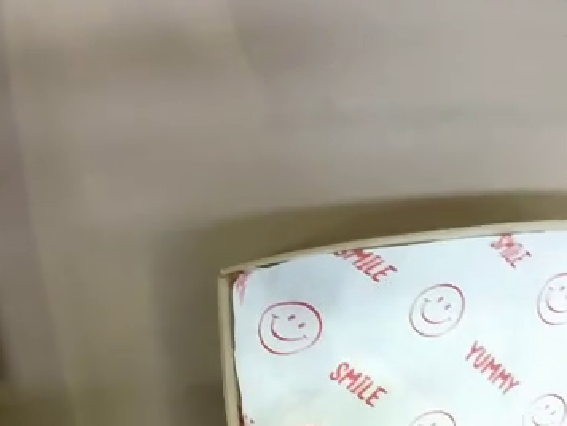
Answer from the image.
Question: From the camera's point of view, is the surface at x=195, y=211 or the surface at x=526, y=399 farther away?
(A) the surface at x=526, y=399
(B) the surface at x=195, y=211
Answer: A

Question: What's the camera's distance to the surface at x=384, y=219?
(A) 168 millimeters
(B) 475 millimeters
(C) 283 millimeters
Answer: A

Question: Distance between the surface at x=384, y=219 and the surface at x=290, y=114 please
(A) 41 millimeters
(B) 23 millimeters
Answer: A

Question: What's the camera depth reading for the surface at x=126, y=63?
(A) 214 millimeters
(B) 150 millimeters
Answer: B

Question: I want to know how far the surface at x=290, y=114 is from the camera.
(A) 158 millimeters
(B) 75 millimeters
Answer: A

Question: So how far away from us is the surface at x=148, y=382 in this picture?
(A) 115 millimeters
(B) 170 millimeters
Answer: B

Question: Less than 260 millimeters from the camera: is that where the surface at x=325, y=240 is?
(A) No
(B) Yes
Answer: B

